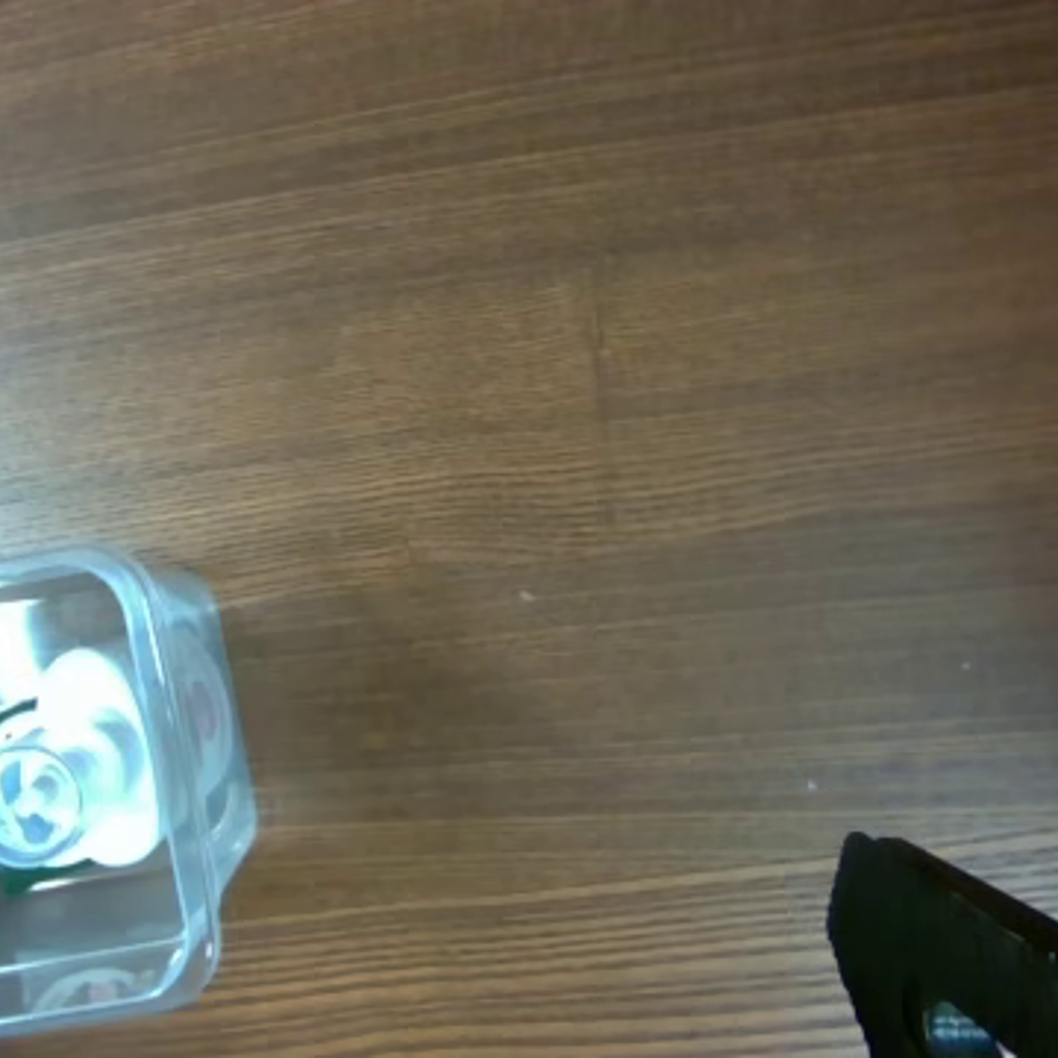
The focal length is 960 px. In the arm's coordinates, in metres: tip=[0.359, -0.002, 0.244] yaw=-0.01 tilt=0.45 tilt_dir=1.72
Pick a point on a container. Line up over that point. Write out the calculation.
Container: at (86, 938)
Spot straight below the gripper: (457, 634)
Error right in the image ≈ -0.142 m
Error up in the image ≈ -0.119 m
Image right, in the arm's axes = (cos(yaw), sin(yaw)) = (cos(-0.01), sin(-0.01)) = (1.000, -0.010)
Image up, in the arm's axes = (-sin(yaw), cos(yaw)) = (0.010, 1.000)
Move = error right · image right + error up · image up = -0.142 · (1.000, -0.010) + (-0.119) · (0.010, 1.000) = (-0.143, -0.118) m
Goal = tip + move = (0.359, -0.002) + (-0.143, -0.118) = (0.216, -0.120) m
Distance to move = √((-0.143)² + (-0.118)²) = 0.185 m
Lined up to begin with (within 0.02 m)? 0.185 ≥ 0.02, so no
